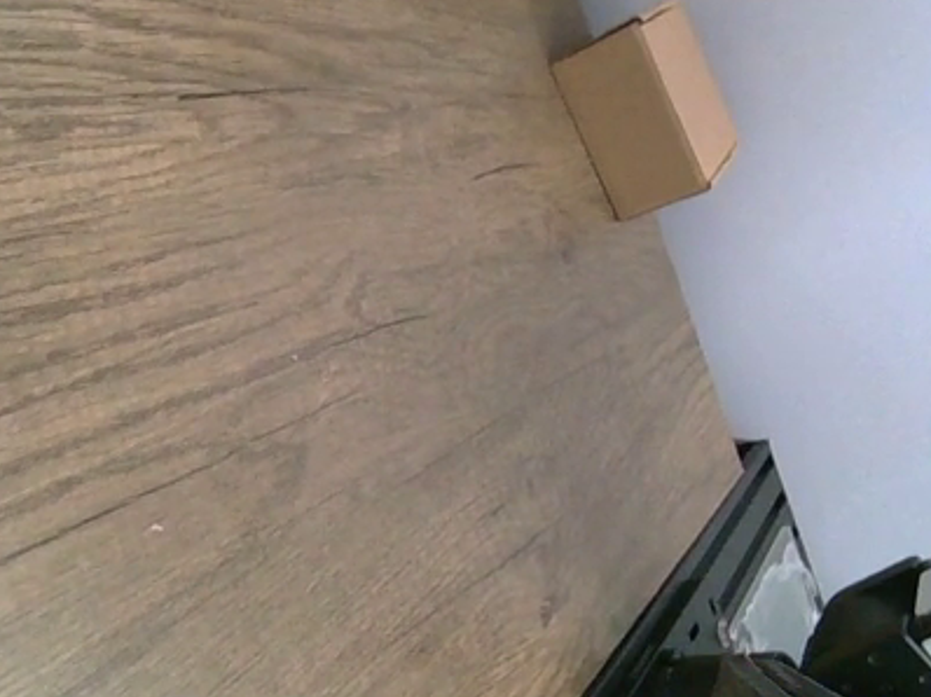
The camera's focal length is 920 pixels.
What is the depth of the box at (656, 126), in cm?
56.2
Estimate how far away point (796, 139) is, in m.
0.64
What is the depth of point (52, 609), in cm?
24.5
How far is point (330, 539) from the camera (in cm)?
33.0
